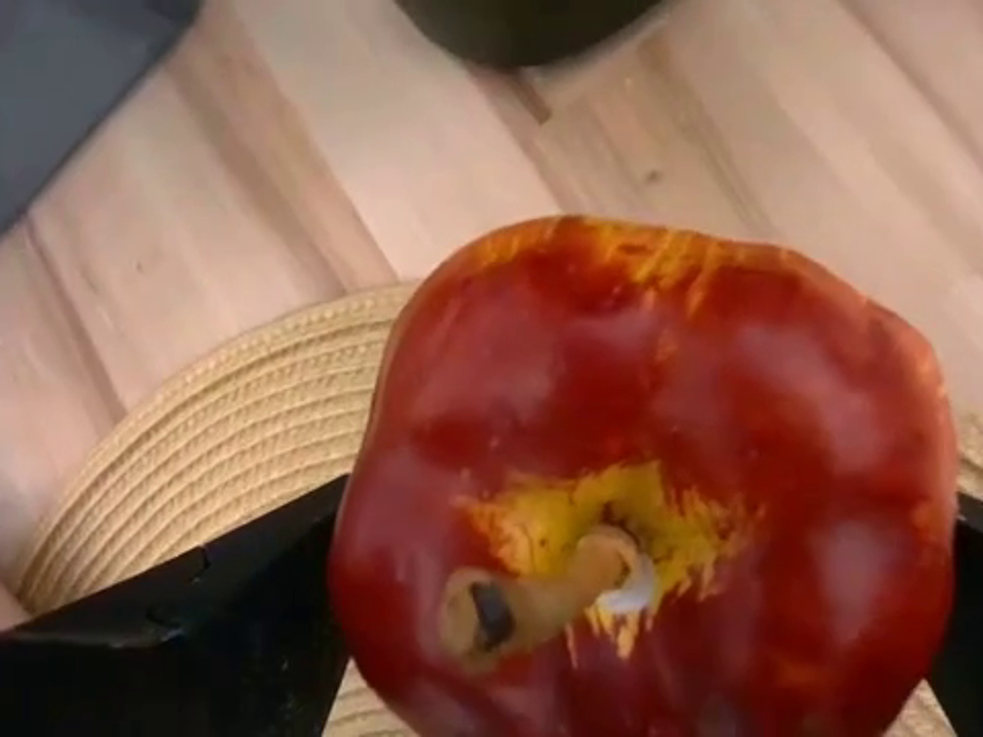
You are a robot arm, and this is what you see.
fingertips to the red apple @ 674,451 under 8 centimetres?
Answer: yes
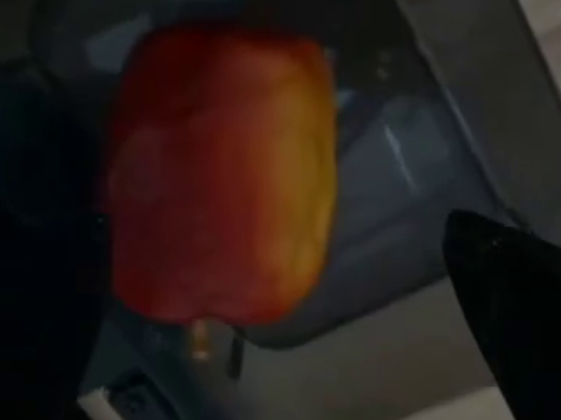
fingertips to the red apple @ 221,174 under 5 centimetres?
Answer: yes
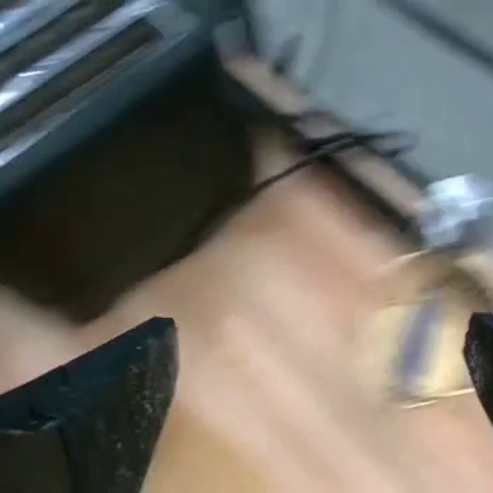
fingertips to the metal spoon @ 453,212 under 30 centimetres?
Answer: yes
